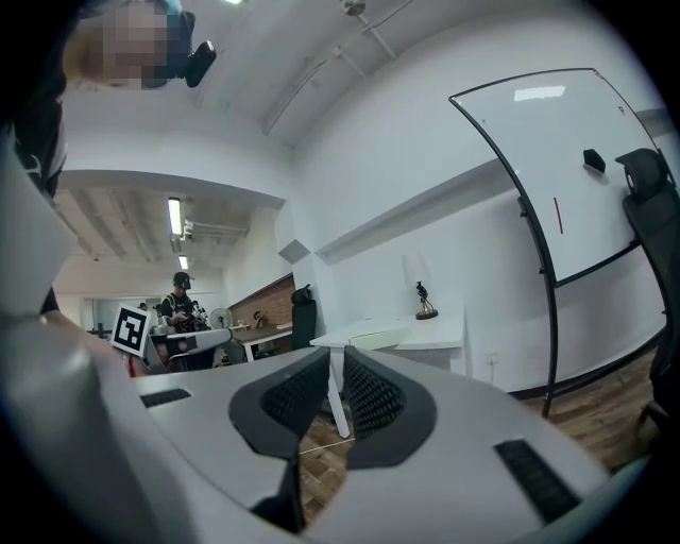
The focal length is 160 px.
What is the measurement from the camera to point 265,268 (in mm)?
2583

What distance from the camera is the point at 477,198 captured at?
2.638 feet

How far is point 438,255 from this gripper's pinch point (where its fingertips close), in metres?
1.127

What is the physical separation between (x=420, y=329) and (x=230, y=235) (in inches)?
164.83

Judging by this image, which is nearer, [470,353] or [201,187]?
[470,353]

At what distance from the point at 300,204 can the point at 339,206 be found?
1.853 feet

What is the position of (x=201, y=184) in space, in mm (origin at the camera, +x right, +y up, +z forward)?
(-1308, 794, 1128)

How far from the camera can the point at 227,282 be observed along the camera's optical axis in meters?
4.742

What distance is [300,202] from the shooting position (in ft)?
5.603

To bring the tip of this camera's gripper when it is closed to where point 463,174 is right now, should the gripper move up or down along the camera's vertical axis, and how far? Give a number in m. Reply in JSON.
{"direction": "up", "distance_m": 0.620}

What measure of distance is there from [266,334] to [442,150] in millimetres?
2291

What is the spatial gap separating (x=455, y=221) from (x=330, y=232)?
39.76 inches

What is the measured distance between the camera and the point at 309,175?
169.5 cm

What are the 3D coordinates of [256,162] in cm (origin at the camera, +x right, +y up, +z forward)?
(-96.1, 122.7, 152.9)

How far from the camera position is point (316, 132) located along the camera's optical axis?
5.427ft

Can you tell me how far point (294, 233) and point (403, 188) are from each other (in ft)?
3.464

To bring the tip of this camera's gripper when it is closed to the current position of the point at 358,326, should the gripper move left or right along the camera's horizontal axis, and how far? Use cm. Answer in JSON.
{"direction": "right", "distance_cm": 14.0}

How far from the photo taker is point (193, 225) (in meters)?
2.460

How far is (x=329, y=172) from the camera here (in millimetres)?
1478

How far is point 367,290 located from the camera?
1379 mm

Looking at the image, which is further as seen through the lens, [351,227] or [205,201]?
[205,201]

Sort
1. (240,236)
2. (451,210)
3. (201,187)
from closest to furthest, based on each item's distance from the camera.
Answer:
(451,210) → (201,187) → (240,236)

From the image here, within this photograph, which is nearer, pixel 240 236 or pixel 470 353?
pixel 470 353

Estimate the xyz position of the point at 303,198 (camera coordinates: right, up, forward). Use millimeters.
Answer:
(-429, 823, 1764)

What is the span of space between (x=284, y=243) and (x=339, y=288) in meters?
0.760

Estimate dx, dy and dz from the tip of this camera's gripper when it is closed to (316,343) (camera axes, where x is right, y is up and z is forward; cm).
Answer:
(-14.5, -42.3, 84.8)

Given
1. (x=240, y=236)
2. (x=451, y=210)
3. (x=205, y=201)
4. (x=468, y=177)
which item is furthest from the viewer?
(x=240, y=236)
